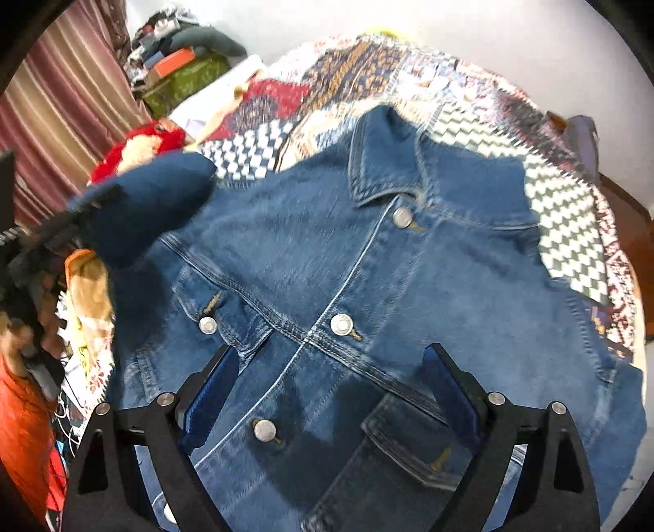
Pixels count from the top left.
Is the blue denim jacket at (368, 266) or is the spot at pixel (529, 158) the farther one from the camera?
A: the spot at pixel (529, 158) B: the blue denim jacket at (368, 266)
-> A: the spot at pixel (529, 158)
Is the spot at pixel (466, 81) or is the spot at pixel (275, 345) the farther one from the camera?
A: the spot at pixel (275, 345) B: the spot at pixel (466, 81)
-> B: the spot at pixel (466, 81)
Is the spot at pixel (222, 338) or is the spot at pixel (248, 408) the farther one from the camera?
A: the spot at pixel (222, 338) B: the spot at pixel (248, 408)
-> A: the spot at pixel (222, 338)
Is the spot at pixel (334, 119) or is the spot at pixel (201, 289) the farther one from the camera?
A: the spot at pixel (201, 289) B: the spot at pixel (334, 119)
-> B: the spot at pixel (334, 119)
The spot at pixel (201, 289) and the blue denim jacket at (368, 266): distance?
A: 166 mm B: 104 mm
-> A: 166 mm
Roughly how far is the spot at pixel (334, 119) from the spot at pixel (275, 345) in the actual scene?
A: 133 mm B: 61 mm C: 28 mm D: 289 mm
-> D: 289 mm
